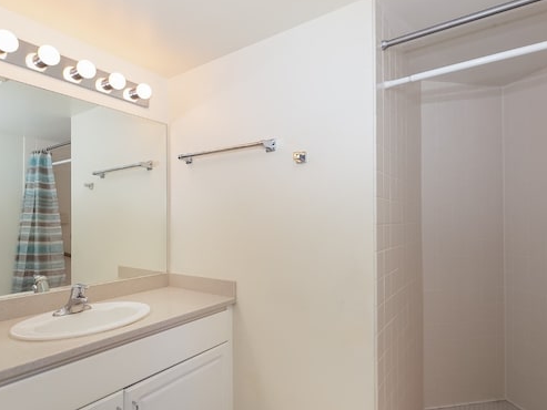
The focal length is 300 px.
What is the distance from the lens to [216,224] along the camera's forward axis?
5.76 ft

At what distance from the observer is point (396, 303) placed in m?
1.51

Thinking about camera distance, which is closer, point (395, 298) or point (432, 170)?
point (395, 298)

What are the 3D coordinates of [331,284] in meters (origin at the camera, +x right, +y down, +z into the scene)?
(0.26, 0.36, 1.36)

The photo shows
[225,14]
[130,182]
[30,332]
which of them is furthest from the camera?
[130,182]

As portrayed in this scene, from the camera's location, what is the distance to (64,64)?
5.12 feet

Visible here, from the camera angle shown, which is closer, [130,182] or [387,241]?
[387,241]

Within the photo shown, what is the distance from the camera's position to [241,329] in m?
1.65

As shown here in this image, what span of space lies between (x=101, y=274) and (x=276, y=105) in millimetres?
1356

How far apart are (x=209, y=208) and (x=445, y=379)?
2.05 meters

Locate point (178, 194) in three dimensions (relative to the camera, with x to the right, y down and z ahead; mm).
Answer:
(-624, -67, 1968)

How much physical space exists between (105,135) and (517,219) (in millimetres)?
2777

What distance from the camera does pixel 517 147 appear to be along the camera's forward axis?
6.94ft

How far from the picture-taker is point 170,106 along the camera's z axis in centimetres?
206

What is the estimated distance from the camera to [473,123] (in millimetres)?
2196

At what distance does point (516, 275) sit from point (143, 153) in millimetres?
2694

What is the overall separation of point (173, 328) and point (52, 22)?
158 cm

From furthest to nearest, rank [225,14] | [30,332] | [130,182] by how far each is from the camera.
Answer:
[130,182], [225,14], [30,332]

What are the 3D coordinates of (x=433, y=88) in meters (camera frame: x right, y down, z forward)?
(1.15, -0.84, 2.18)

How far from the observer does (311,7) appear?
54.2 inches

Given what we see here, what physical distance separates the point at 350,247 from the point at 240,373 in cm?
97

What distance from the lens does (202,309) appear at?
149cm

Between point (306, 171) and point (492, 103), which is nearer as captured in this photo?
point (306, 171)
